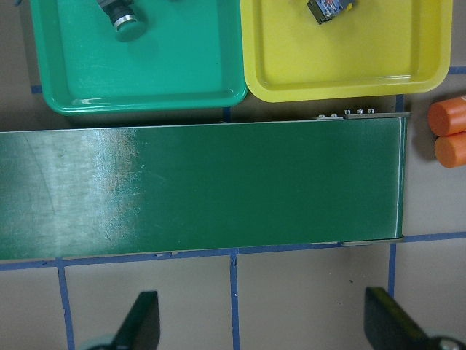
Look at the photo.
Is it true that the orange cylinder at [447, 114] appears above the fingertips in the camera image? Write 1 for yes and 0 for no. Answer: 1.
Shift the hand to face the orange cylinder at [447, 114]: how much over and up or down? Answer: Right by 262 mm and up by 104 mm.
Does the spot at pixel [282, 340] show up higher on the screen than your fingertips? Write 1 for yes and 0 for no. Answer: 0.
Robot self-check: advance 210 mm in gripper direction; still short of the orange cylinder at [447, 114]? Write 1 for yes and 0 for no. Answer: 1
